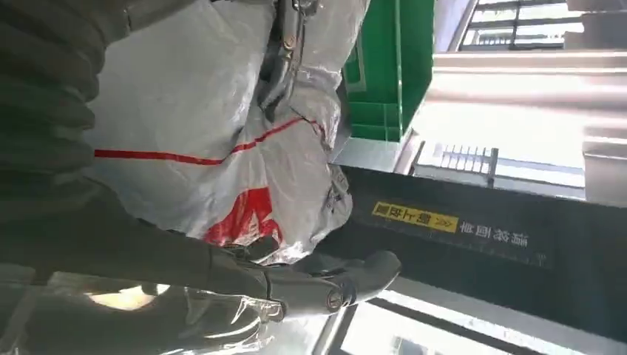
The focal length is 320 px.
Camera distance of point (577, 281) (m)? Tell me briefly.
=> From the lens, point (577, 281) is about 0.265m away.
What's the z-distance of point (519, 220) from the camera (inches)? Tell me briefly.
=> Looking through the camera, point (519, 220) is about 12.6in away.
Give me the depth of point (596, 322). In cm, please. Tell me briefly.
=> From the lens, point (596, 322) is about 24.1cm away.
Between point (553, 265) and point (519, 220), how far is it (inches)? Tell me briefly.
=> The distance separating point (519, 220) and point (553, 265) is roughly 2.1in.
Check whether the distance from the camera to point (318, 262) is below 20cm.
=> no
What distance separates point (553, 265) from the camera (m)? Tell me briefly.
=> The distance between the lens and point (553, 265) is 0.278m.
